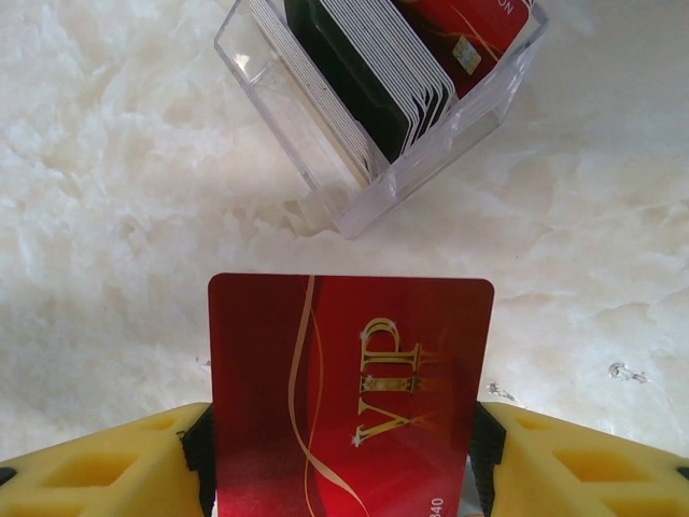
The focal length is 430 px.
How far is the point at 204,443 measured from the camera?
0.09 meters

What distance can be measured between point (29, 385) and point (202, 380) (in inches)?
7.87

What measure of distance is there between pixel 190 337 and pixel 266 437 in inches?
8.53

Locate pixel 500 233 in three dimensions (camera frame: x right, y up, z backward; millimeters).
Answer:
(72, 14, -195)

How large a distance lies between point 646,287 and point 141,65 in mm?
306

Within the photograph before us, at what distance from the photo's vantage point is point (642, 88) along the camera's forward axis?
167 mm

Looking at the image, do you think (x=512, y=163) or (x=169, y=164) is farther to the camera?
(x=169, y=164)

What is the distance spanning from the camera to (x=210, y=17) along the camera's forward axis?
244 millimetres

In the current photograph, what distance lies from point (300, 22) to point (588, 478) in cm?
17.3

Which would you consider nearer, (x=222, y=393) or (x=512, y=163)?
(x=222, y=393)

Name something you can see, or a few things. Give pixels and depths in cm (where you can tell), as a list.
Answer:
- red credit card (350,377): 8.2 cm
- clear plastic box (377,108)

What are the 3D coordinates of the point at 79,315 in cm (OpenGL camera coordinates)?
(-20.6, -4.0, -32.6)

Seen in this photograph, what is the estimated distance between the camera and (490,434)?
0.08m

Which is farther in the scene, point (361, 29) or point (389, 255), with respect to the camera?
point (389, 255)

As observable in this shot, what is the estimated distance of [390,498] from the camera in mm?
89

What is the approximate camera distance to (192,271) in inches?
10.77

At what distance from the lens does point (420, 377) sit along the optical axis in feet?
0.28

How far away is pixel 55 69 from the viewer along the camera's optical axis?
0.30 m
